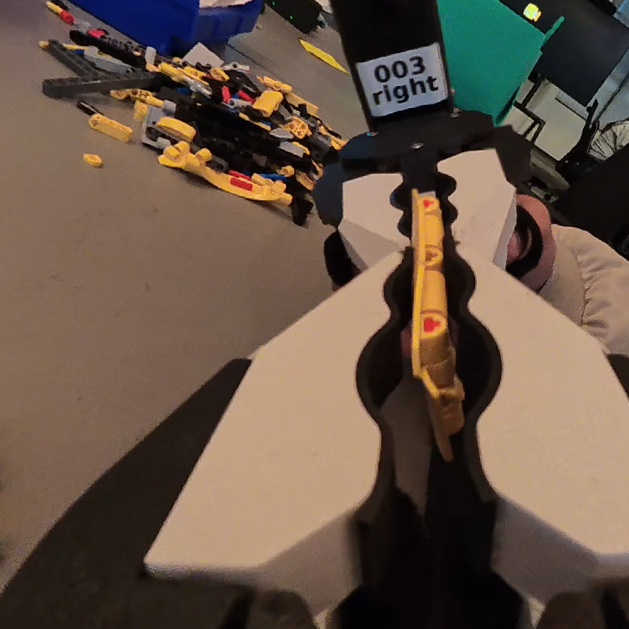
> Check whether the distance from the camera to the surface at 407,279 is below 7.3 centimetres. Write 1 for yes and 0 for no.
0
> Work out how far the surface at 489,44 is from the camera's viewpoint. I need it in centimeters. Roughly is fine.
about 132 centimetres
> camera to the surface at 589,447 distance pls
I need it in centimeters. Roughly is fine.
about 7 centimetres
